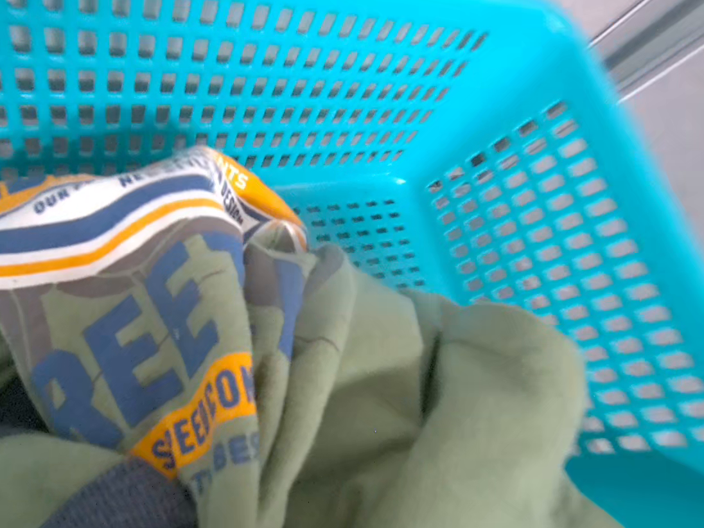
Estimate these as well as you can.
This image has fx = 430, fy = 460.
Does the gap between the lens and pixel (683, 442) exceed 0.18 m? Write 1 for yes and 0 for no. 1
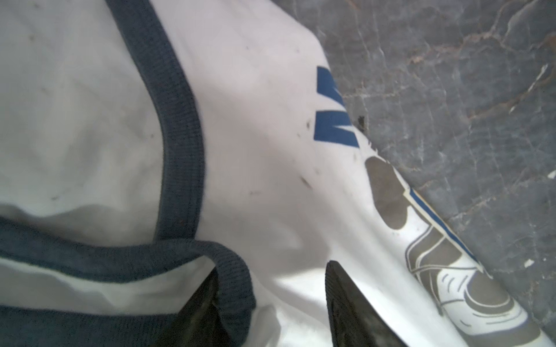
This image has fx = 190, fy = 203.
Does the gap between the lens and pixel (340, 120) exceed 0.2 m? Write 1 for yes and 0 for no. 0
